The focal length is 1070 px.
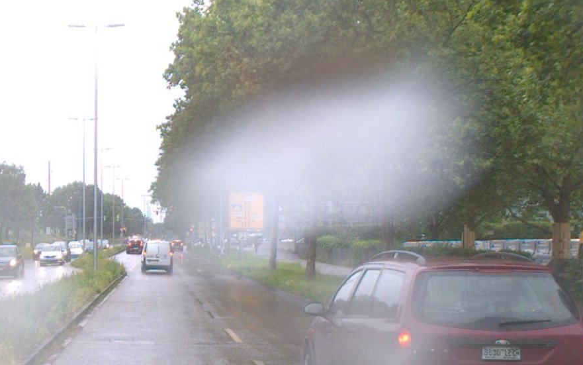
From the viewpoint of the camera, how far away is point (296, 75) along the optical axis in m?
27.7

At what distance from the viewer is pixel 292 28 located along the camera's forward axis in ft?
89.0

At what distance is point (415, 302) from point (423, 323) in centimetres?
15

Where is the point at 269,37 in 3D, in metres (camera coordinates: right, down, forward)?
(-0.62, -3.62, 28.43)

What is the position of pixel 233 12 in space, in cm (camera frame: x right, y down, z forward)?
(-161, -443, 2960)

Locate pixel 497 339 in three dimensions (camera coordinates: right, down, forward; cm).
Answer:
(136, 99, 721)

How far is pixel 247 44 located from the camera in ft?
94.9

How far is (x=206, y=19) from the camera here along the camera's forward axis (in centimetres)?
2873

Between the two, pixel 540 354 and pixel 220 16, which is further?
pixel 220 16

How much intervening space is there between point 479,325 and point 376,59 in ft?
66.9

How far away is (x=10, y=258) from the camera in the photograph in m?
52.6

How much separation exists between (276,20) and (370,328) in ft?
67.8

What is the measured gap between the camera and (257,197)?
79.1 m

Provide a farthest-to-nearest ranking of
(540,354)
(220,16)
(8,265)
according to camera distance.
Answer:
(8,265), (220,16), (540,354)

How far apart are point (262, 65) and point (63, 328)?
1199 cm

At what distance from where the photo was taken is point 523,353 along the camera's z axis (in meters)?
7.20

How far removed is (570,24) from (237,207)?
2360 inches

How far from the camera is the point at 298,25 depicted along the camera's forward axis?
27.7 m

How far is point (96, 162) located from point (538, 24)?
25.4 meters

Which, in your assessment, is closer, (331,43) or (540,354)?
(540,354)

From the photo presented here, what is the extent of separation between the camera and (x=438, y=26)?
2841 centimetres

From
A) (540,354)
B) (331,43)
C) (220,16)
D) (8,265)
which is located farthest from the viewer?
(8,265)
